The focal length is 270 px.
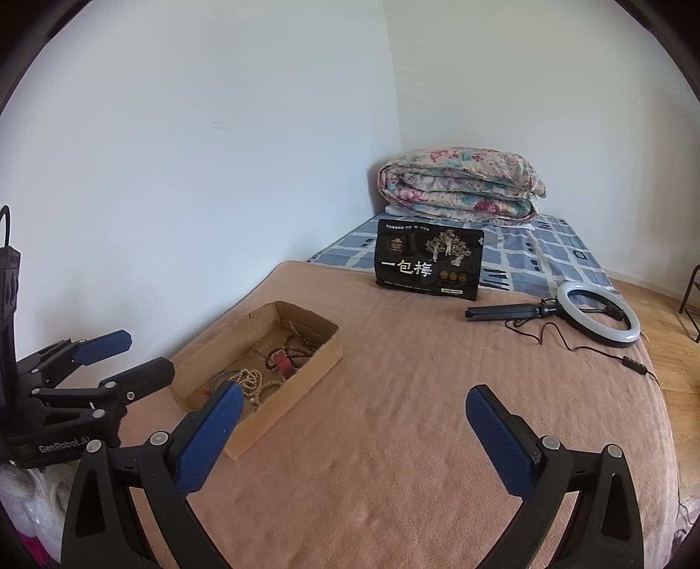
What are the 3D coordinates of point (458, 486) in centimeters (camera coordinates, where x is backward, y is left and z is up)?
(-23.7, -12.1, -20.7)

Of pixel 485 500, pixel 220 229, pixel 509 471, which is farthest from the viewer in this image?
pixel 220 229

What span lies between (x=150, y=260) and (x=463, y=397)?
23.54 inches

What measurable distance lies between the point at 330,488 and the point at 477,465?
0.579ft

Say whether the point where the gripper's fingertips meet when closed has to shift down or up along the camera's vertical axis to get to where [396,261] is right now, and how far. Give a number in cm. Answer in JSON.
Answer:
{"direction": "up", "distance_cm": 12.9}

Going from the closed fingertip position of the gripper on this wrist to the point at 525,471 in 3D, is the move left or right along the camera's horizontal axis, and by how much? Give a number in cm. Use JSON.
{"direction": "right", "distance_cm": 5.1}

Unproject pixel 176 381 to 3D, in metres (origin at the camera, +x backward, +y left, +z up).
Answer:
(-0.353, 0.282, -0.125)

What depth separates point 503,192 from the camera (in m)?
0.91

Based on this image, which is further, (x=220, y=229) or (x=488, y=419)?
(x=220, y=229)

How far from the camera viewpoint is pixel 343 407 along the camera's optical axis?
0.36 meters

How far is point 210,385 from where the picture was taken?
393 mm

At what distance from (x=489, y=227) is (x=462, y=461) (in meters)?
0.98

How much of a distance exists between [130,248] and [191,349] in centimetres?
24.2

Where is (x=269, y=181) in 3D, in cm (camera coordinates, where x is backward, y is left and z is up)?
(-64.9, 22.4, 33.0)

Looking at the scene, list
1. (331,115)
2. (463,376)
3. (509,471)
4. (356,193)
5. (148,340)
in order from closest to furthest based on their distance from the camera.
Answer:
(509,471) < (463,376) < (148,340) < (331,115) < (356,193)

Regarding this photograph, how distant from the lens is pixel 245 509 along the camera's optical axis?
23.1cm

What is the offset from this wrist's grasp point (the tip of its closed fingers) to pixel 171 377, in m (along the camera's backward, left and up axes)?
(-0.009, 0.116, -0.010)

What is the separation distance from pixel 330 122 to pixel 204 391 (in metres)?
0.91

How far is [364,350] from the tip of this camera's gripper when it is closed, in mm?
327

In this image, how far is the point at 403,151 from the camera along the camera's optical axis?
1421 mm

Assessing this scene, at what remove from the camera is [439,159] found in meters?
0.96

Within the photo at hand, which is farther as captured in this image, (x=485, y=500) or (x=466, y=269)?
(x=466, y=269)

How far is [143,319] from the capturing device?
416mm

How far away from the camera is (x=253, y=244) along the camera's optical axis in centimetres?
65.4

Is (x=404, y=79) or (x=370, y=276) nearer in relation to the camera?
(x=370, y=276)

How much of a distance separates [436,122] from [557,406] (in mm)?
1547

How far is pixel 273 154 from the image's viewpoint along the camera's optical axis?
0.63 meters
